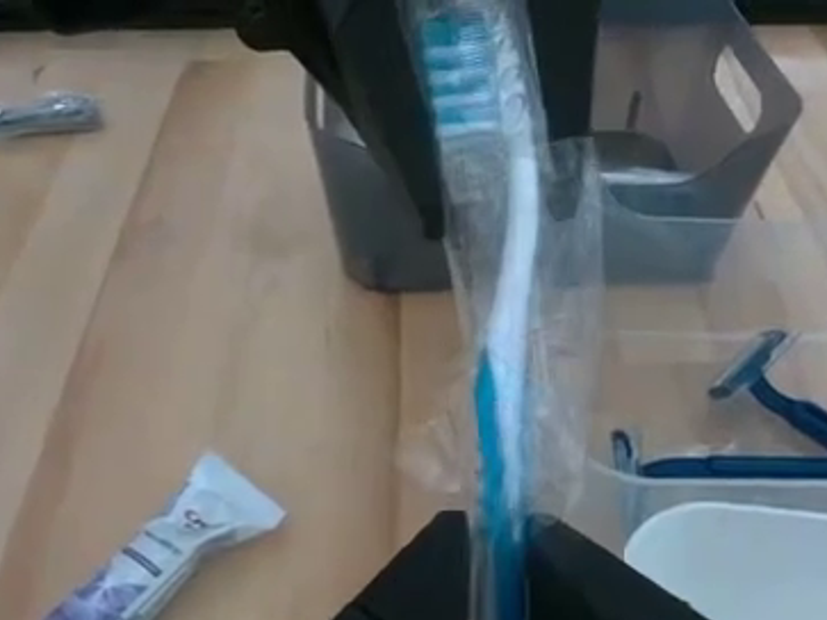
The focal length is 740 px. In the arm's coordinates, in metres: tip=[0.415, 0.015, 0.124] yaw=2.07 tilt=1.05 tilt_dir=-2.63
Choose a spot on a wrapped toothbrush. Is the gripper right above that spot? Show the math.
Wrapped toothbrush: at (484, 343)
Going straight down, the gripper lands at: (509, 541)
Gap right in the picture ≈ -0.003 m
Gap up in the picture ≈ 0.022 m
Picture right, in the arm's axes = (cos(yaw), sin(yaw)) = (cos(2.07), sin(2.07)) = (-0.479, 0.878)
Picture up, in the arm's axes = (-sin(yaw), cos(yaw)) = (-0.878, -0.479)
Move = gap right × picture right + gap up × picture up = -0.003 × (-0.479, 0.878) + 0.022 × (-0.878, -0.479) = (-0.018, -0.013) m
Target = tip + move = (0.415, 0.015) + (-0.018, -0.013) = (0.397, 0.002) m
Length of the move = √((-0.018)² + (-0.013)²) = 0.022 m
Lined up (within 0.02 m)? 0.022 ≥ 0.02, so no
